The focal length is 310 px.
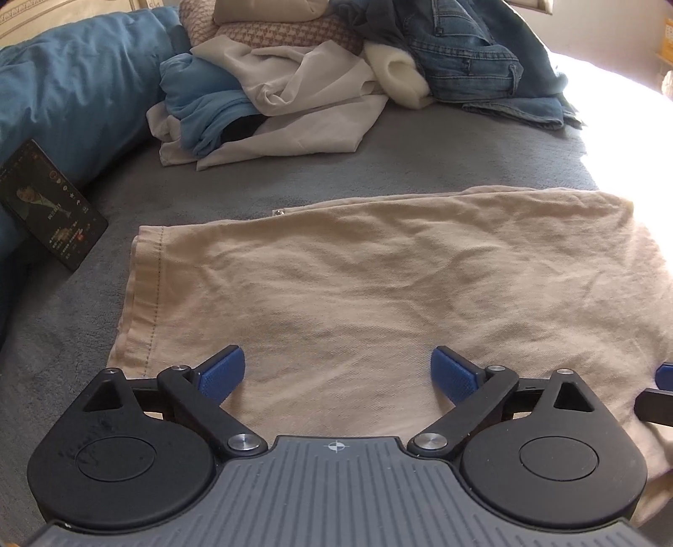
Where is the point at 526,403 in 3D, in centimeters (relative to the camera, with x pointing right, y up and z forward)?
(5.8, -3.9, 7.9)

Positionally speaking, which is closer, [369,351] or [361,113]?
[369,351]

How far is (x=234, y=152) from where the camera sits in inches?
11.86

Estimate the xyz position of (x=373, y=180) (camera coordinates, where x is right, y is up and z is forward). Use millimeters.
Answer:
(30, 82, 259)

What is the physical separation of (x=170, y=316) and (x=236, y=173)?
178 millimetres

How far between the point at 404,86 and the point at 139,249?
0.321 m

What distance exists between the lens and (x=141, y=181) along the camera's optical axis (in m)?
0.328

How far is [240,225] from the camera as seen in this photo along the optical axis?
0.654 feet

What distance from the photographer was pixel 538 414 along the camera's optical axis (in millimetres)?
62

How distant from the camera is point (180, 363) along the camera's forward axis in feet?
0.525

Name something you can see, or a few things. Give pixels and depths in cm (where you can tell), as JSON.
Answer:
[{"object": "blue duvet", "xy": [71, 84]}, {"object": "lit phone", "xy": [50, 202]}, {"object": "grey bed cover", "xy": [399, 163], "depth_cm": 26.9}, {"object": "beige garment", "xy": [378, 273], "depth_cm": 17.9}]

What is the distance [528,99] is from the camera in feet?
1.017

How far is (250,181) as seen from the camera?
0.930 feet

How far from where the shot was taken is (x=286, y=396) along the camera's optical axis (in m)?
0.145

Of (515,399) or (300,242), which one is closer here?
(515,399)

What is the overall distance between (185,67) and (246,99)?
0.409ft

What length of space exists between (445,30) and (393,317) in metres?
0.349

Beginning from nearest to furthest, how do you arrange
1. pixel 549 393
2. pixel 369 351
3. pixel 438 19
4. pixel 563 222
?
pixel 549 393 → pixel 369 351 → pixel 563 222 → pixel 438 19
